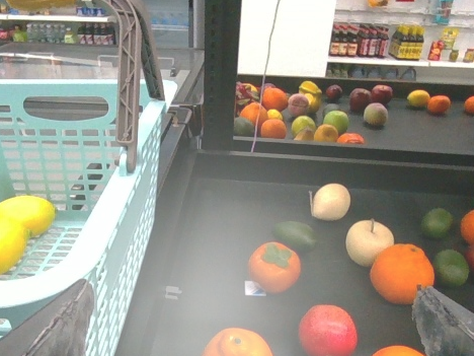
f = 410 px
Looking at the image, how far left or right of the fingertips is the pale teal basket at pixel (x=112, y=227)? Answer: That's 6.5 cm to the left.
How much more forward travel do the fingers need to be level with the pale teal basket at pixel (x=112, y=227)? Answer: Something like 10.8 cm.
